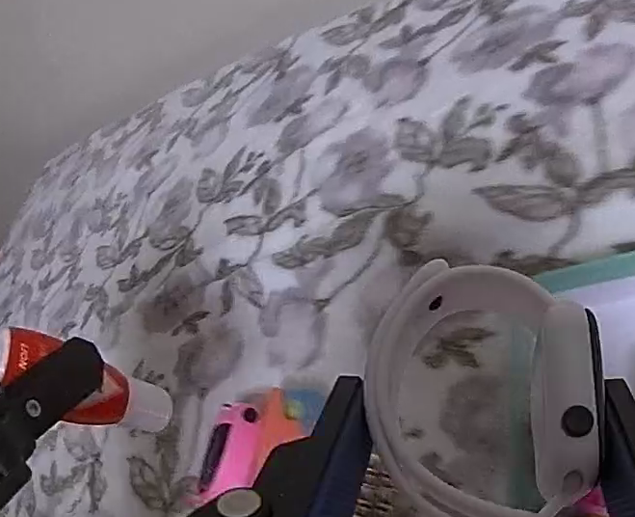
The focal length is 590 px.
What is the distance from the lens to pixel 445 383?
0.263m

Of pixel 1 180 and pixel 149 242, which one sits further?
pixel 1 180

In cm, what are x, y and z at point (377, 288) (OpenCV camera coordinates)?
(3.2, 1.6, 31.7)

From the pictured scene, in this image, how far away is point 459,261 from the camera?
0.290m

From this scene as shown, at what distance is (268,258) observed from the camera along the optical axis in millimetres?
384

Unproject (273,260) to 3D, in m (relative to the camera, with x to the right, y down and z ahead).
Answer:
(-0.028, 0.002, 0.377)

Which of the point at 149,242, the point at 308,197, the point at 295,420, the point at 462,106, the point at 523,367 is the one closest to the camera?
the point at 523,367

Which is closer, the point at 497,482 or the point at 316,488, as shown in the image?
the point at 316,488

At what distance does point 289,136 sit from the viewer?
1.504 ft

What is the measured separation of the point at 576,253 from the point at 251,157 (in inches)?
11.65

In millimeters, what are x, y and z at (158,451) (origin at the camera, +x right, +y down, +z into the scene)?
(-109, 124, 367)

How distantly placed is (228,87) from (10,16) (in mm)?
402

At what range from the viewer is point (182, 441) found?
0.357m

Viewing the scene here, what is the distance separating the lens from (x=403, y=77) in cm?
40.7

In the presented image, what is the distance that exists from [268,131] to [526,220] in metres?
0.269

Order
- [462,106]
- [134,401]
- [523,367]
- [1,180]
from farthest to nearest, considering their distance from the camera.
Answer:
[1,180], [462,106], [523,367], [134,401]

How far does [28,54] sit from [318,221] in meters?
0.642

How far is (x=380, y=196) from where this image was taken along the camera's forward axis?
1.156 feet

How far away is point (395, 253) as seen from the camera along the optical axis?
0.320 metres

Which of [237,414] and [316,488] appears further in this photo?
[237,414]

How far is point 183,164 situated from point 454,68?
28.7 cm

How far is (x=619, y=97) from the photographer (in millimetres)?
276

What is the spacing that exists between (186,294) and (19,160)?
818mm
